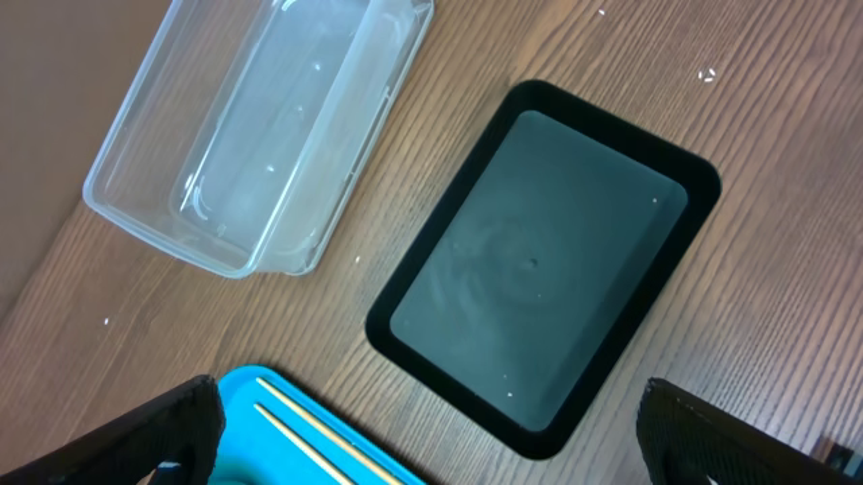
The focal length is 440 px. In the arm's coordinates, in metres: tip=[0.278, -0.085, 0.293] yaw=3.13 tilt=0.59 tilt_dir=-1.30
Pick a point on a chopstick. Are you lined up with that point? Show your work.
Chopstick: at (340, 442)
Where the gripper would land: (490, 326)
Error right in the picture ~ -0.136 m
Error up in the picture ~ -0.107 m
Picture right, in the arm's axes = (cos(yaw), sin(yaw)) = (cos(3.13), sin(3.13)) = (-1.000, 0.012)
Picture up, in the arm's axes = (-sin(yaw), cos(yaw)) = (-0.012, -1.000)
Move = error right * picture right + error up * picture up = -0.136 * (-1.000, 0.012) + (-0.107) * (-0.012, -1.000) = (0.137, 0.105) m
New position = tip + move = (0.278, -0.085) + (0.137, 0.105) = (0.415, 0.020) m
Length of the move = sqrt(0.137**2 + 0.105**2) = 0.173 m
Lined up (within 0.02 m)? 0.173 >= 0.02, so no
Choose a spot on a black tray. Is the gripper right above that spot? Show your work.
Black tray: at (514, 302)
Where the gripper would land: (490, 326)
Error right in the picture ~ 0.021 m
Error up in the picture ~ 0.021 m
Picture right, in the arm's axes = (cos(yaw), sin(yaw)) = (cos(3.13), sin(3.13)) = (-1.000, 0.012)
Picture up, in the arm's axes = (-sin(yaw), cos(yaw)) = (-0.012, -1.000)
Move = error right * picture right + error up * picture up = 0.021 * (-1.000, 0.012) + 0.021 * (-0.012, -1.000) = (-0.021, -0.021) m
New position = tip + move = (0.278, -0.085) + (-0.021, -0.021) = (0.257, -0.106) m
Length of the move = sqrt((-0.021)**2 + (-0.021)**2) = 0.030 m
Lined up (within 0.02 m)? 0.030 >= 0.02, so no
